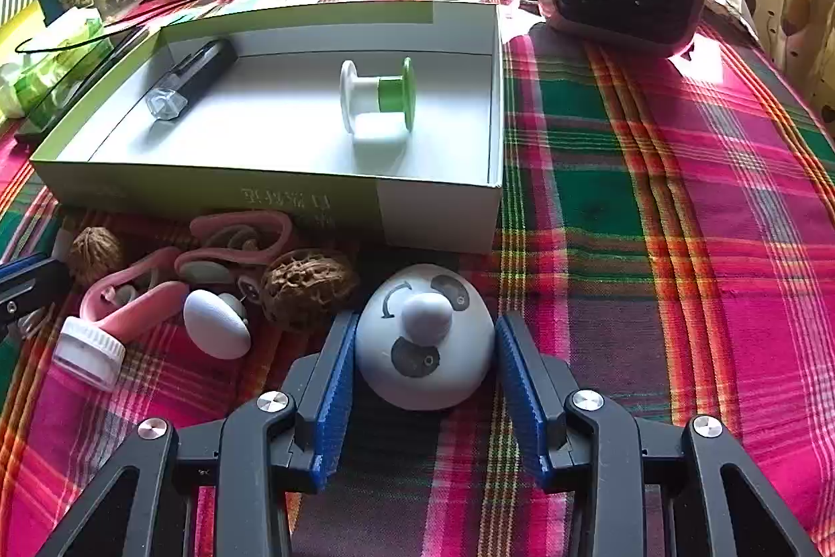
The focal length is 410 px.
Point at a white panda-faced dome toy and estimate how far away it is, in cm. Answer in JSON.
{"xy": [425, 330], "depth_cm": 10.4}
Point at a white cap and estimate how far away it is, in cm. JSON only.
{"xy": [86, 351], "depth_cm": 9.9}
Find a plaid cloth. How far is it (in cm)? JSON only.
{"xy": [690, 242], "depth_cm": 14.7}
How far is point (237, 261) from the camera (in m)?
0.13
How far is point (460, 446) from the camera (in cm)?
10.6
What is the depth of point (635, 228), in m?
0.15
